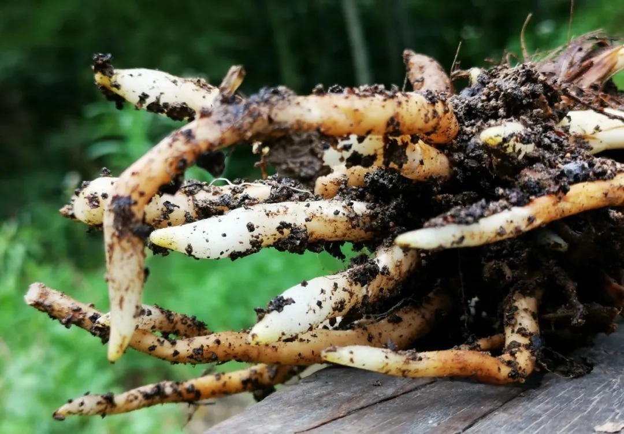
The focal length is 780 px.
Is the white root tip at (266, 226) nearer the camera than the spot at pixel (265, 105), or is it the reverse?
the spot at pixel (265, 105)

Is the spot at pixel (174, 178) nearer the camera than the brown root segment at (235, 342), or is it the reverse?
the spot at pixel (174, 178)

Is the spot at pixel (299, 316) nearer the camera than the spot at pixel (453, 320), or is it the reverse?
the spot at pixel (299, 316)

